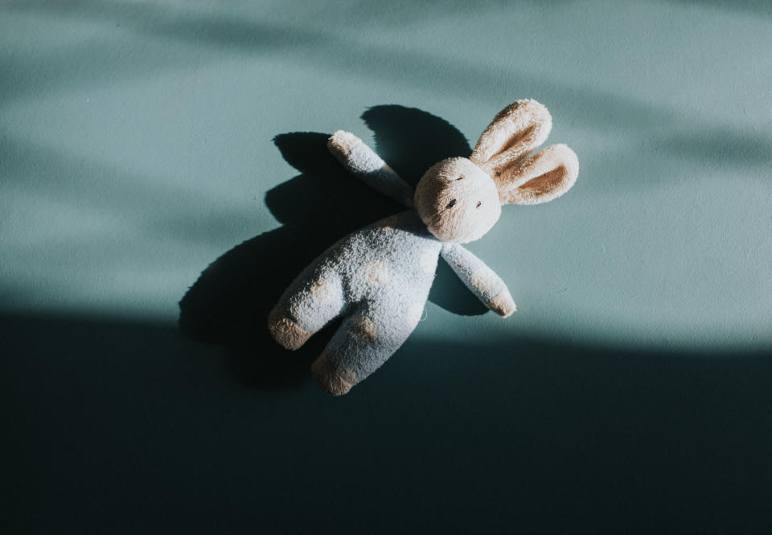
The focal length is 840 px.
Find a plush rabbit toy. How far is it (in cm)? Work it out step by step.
Location: (417, 242)
Endpoints: (287, 348), (550, 121)
Apparent span = sqrt((550 - 287)**2 + (348 - 121)**2) = 347 px
Real span ~ 22.5 cm
Depth = focal length * real span / apparent span = 840 * 22.5 / 347 = 54.5 cm
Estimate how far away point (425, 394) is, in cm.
58.3
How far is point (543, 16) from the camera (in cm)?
59.7
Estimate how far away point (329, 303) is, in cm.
54.6
